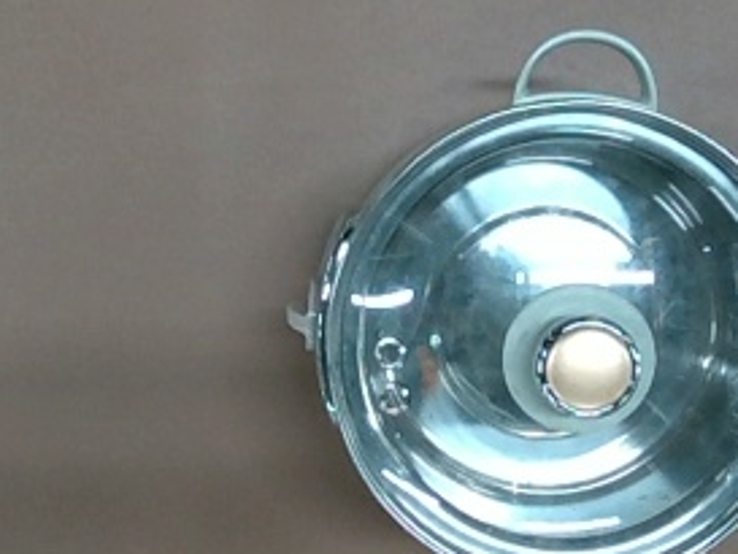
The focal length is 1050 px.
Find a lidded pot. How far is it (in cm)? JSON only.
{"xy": [571, 358], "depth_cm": 45.9}
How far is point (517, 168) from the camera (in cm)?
59.5
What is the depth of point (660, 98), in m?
0.632
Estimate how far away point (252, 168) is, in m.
0.636
